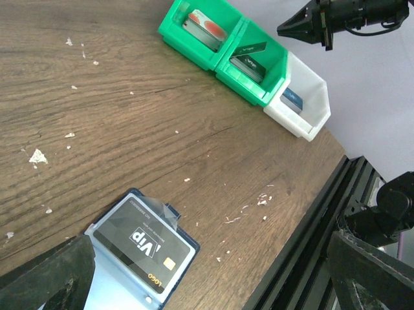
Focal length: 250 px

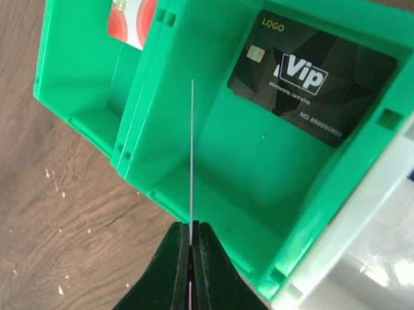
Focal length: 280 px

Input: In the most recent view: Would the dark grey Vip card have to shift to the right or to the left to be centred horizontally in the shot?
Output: left
